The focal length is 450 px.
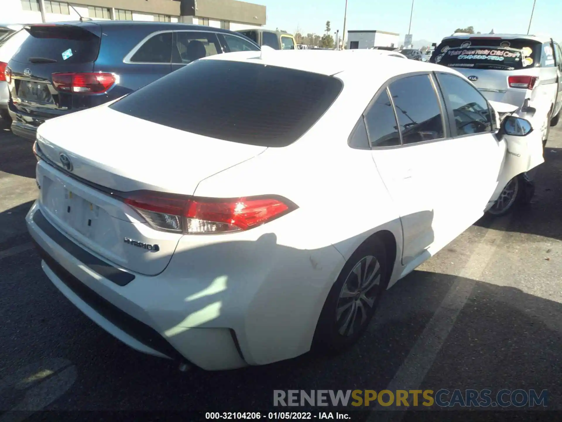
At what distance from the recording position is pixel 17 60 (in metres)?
5.09

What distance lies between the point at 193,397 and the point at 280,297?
0.79m

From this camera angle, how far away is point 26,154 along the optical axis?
21.3ft

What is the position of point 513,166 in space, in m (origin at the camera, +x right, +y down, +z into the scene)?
(2.20, -0.42, 4.24)

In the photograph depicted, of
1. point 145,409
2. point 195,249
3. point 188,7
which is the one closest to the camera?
point 195,249

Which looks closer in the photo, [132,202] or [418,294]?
[132,202]

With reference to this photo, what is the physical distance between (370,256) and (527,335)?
129cm

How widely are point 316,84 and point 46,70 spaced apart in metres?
3.60

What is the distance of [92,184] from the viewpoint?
2012mm

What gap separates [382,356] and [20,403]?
6.33 ft

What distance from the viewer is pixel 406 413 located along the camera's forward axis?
7.49 ft

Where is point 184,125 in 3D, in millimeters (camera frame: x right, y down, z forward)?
(-507, -450, 2365)

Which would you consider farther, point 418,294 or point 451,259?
point 451,259

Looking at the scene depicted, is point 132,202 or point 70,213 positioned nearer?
point 132,202

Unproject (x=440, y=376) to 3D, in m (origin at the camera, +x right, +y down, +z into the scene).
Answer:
(0.90, 0.93, 2.53)

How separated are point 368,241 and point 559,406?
4.32 ft

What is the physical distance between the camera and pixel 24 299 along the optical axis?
2.99m

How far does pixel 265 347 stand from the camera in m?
2.04

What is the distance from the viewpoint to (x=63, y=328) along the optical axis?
2732 mm

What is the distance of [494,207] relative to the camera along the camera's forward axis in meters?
4.83

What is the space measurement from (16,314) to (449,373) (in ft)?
8.74

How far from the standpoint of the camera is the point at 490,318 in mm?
3084

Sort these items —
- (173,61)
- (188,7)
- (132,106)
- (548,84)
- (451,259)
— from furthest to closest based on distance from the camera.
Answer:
(188,7) → (548,84) → (173,61) → (451,259) → (132,106)
